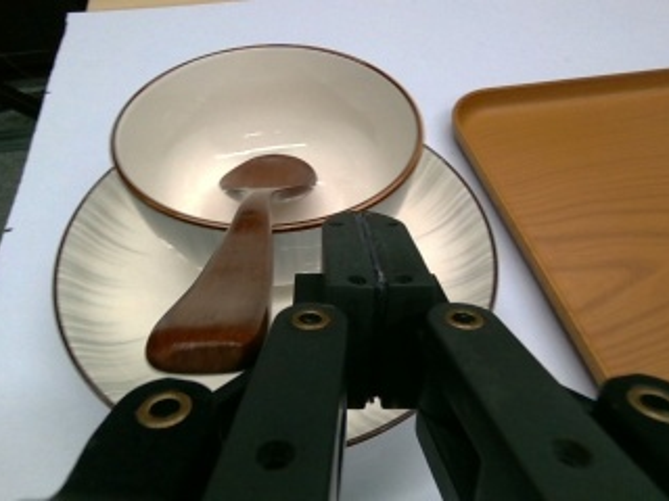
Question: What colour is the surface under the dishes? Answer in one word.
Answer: White

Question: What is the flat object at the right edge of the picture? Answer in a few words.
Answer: A wooden tray

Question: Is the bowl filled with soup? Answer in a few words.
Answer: No, there is no soup.

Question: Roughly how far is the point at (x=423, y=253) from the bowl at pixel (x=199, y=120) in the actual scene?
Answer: 121 millimetres.

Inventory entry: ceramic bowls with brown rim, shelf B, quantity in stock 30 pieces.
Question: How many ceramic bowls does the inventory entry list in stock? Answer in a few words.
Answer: 30 pieces

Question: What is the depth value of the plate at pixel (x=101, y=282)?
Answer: 190 millimetres.

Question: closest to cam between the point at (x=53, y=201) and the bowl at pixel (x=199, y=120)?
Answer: The bowl at pixel (x=199, y=120).

